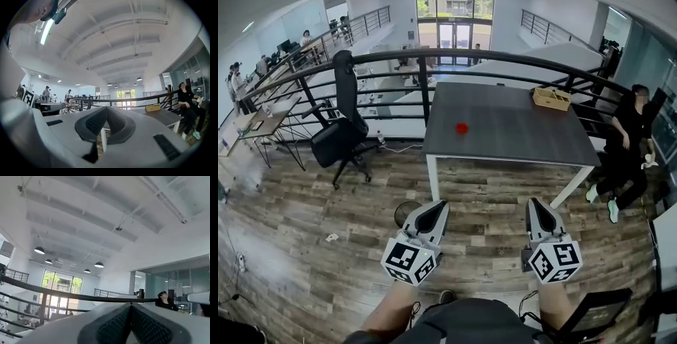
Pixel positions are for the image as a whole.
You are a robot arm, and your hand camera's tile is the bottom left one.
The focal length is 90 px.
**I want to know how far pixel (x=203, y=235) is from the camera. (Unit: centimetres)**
159.9 centimetres

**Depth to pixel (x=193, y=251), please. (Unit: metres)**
1.860 metres

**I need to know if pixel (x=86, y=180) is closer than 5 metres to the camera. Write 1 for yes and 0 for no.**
1

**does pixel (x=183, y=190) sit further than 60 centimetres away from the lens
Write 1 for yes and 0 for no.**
1

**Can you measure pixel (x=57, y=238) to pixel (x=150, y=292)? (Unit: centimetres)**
649.3 centimetres

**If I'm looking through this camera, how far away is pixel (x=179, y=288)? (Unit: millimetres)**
3545 millimetres

